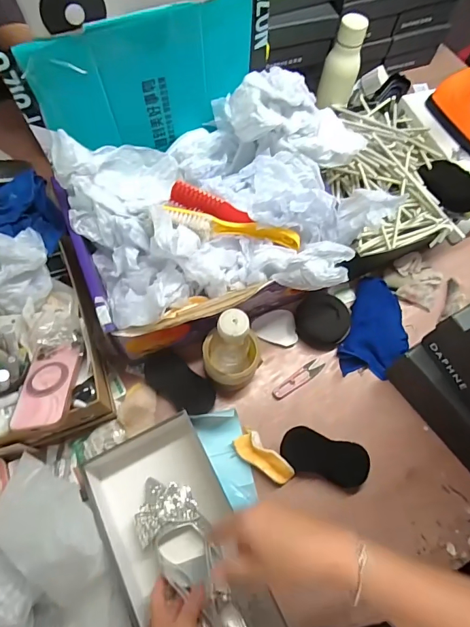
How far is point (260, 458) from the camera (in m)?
0.59
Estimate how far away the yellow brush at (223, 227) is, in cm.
58.6
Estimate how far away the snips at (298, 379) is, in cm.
65.7
